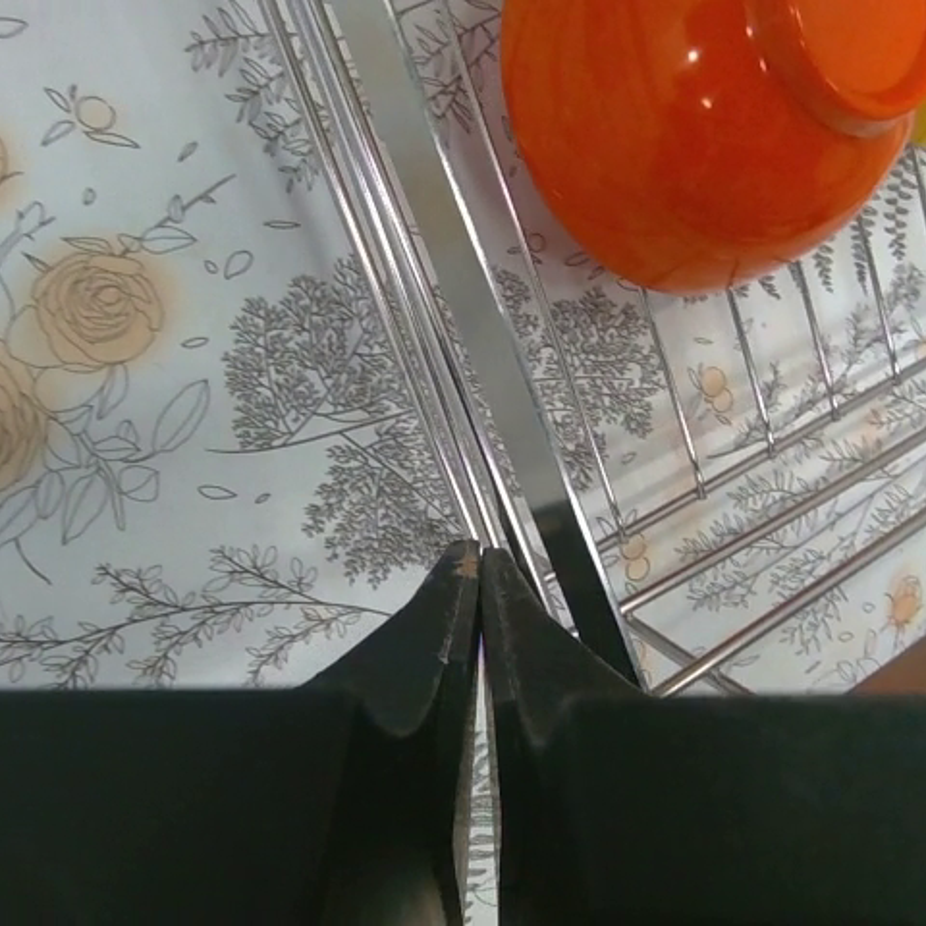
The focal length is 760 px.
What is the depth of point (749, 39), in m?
0.15
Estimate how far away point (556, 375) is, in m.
0.23
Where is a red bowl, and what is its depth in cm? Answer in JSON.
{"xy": [705, 139], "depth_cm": 15.9}
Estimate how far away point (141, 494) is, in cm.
18.2
